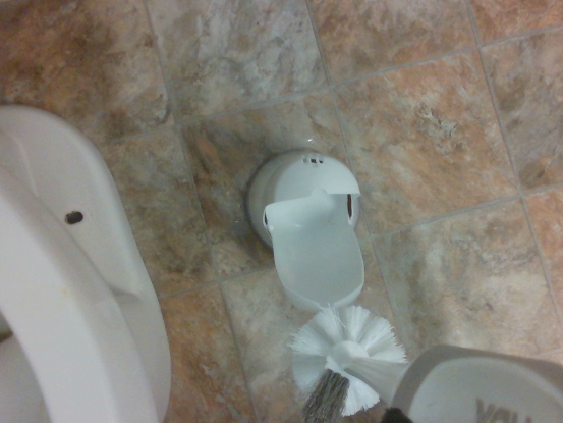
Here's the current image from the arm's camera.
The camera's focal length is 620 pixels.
The scene depth at the holder at <304, 207> is 25.6 in.
Going straight from the holder at <304, 207> to the spot at pixel <136, 337> covers 8.9 in.
The distance between the lens and the spot at pixel <204, 35> is 29.7 in.
The spot at pixel <196, 81> and the spot at pixel <396, 323> are 15.0 in apart.
Of the spot at pixel <196, 81> and the spot at pixel <276, 175>, the one sitting further away is the spot at pixel <196, 81>.
For the spot at pixel <374, 57> versus the spot at pixel <136, 337>, closer to the camera is the spot at pixel <136, 337>.
The spot at pixel <396, 323> has a depth from the camera of 29.5 in.
